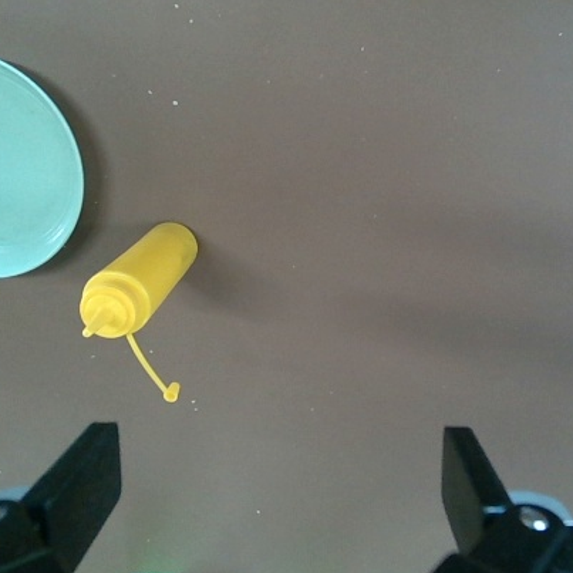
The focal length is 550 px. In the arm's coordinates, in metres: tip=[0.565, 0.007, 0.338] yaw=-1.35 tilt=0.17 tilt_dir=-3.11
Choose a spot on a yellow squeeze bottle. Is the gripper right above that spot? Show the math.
Yellow squeeze bottle: pixel (122, 296)
Where the gripper would land: (318, 201)
Offset right in the picture ≈ -0.126 m
Offset up in the picture ≈ -0.032 m
Picture right, in the arm's axes = (cos(yaw), sin(yaw)) = (cos(-1.35), sin(-1.35)) = (0.219, -0.976)
Picture up, in the arm's axes = (-sin(yaw), cos(yaw)) = (0.976, 0.219)
Move = offset right × picture right + offset up × picture up = -0.126 × (0.219, -0.976) + (-0.032) × (0.976, 0.219) = (-0.059, 0.116) m
Goal = tip + move = (0.565, 0.007) + (-0.059, 0.116) = (0.506, 0.123) m
Length of the move = √((-0.059)² + 0.116²) = 0.130 m
Lined up (within 0.02 m)? 0.130 ≥ 0.02, so no
